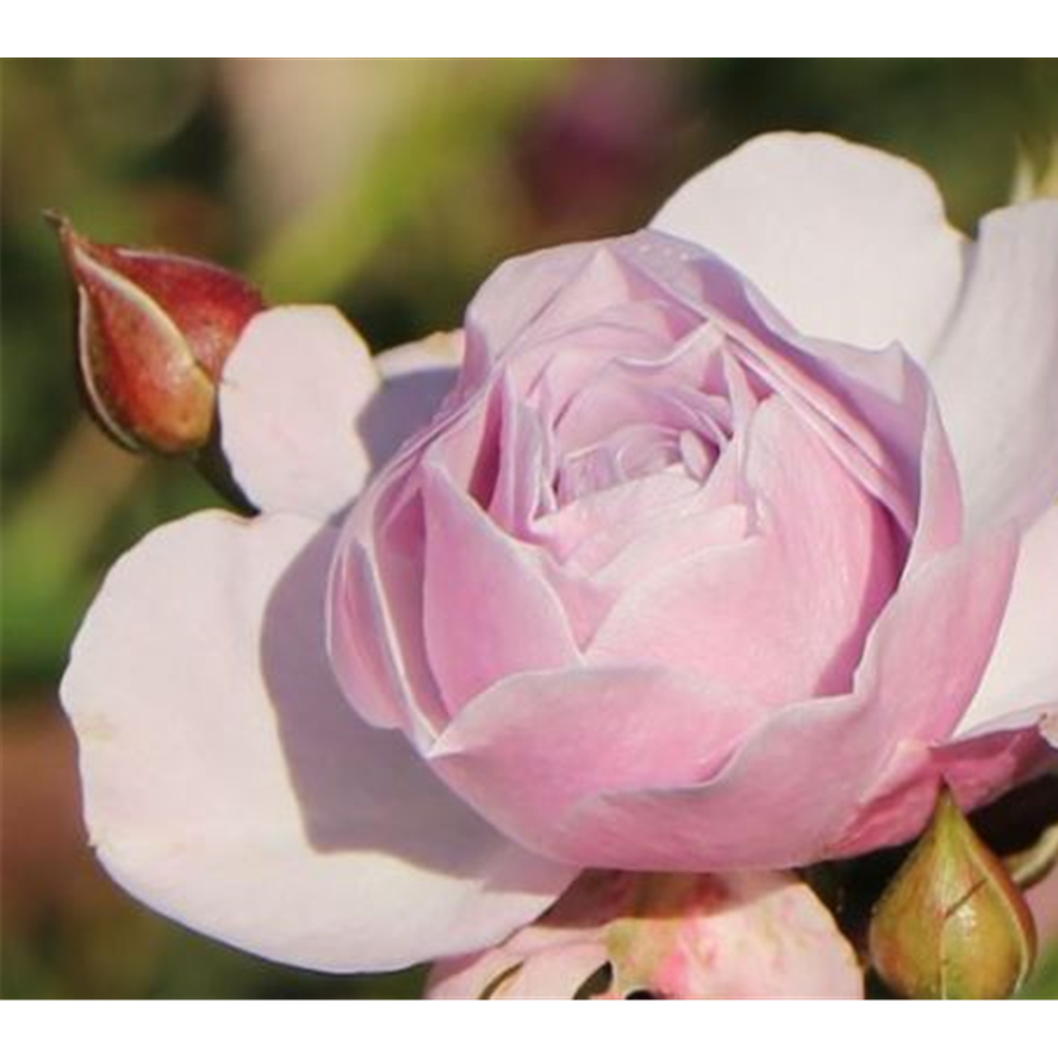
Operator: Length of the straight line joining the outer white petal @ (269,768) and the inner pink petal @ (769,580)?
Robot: 4.2 cm
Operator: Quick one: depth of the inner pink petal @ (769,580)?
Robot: 31.0 cm
